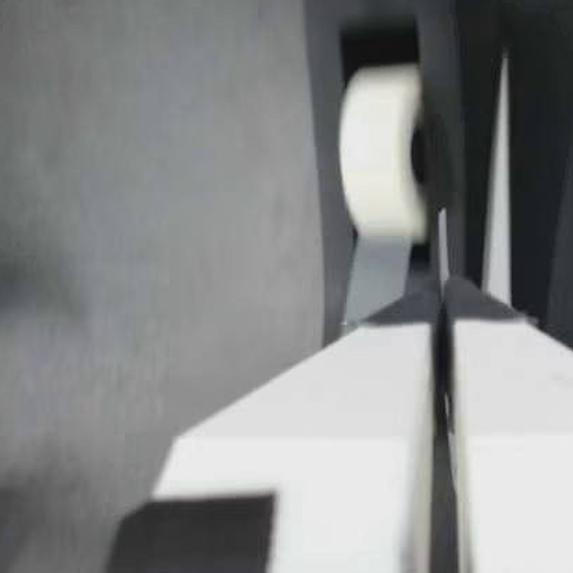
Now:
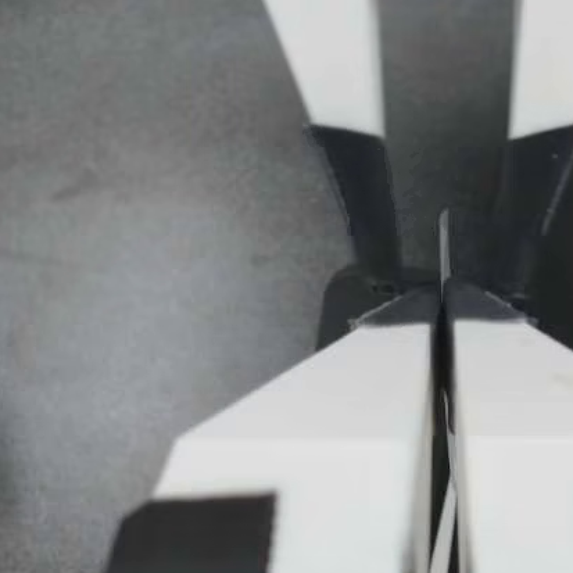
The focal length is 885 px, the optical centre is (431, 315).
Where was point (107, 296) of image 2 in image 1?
[123, 99]
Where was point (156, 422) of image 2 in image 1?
[192, 215]
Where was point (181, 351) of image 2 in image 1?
[202, 137]
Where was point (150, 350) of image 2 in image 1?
[173, 143]
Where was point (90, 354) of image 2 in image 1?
[119, 161]
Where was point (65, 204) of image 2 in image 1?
[67, 16]
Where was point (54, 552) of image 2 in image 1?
[125, 362]
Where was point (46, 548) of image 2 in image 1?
[117, 360]
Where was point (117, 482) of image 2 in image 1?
[168, 282]
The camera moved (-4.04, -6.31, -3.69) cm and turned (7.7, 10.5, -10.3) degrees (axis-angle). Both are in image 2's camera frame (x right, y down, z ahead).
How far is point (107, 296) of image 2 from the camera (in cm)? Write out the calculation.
Match in image 1: (123, 99)
Lens distortion: small
With the camera's turn undone = (123, 99) rotated by (-7.7, -10.5, 10.3) degrees = (-24, 140)
Parallax in y = 140 - 296 = -156 px
Pixels from centre = 140 - 315 = -175 px
Depth = (focal length * move down - pixels from centre * move ahead) / parallax = (885 * (-6.31) - (-175) * (-3.69)) / (-156) = (-5584.35 - 645.75) / (-156) = -6230.1 / (-156) = 39.9 cm
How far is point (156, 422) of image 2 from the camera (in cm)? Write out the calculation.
Match in image 1: (192, 215)
Lens distortion: small
With the camera's turn undone = (192, 215) rotated by (-7.7, -10.5, 10.3) degrees = (24, 273)
Parallax in y = 273 - 422 = -149 px
Pixels from centre = 273 - 315 = -42 px
Depth = (focal length * move down - pixels from centre * move ahead) / parallax = (885 * (-6.31) - (-42) * (-3.69)) / (-149) = (-5584.35 - 154.98) / (-149) = -5739.33 / (-149) = 38.5 cm
